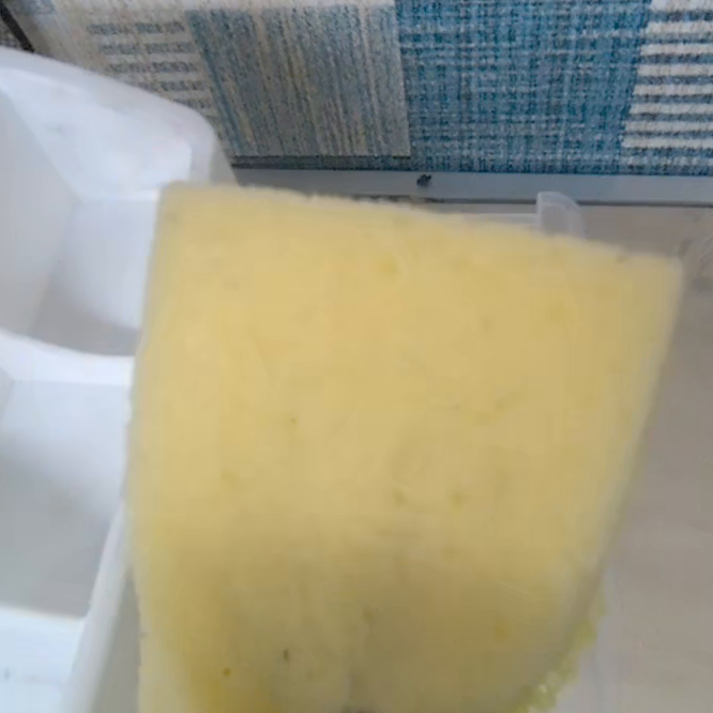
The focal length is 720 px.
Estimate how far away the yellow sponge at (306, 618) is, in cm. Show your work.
Physical size ≈ 6.1 cm
Endpoints: (132, 593), (576, 658)
Apparent size = √((576 − 132)² + (658 − 593)²) = 449 px
Depth = focal length × physical size ÷ apparent size = 720 × 6.1 ÷ 449 = 9.8 cm
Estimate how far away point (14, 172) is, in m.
0.203
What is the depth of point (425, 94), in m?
0.468
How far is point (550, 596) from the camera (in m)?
0.095
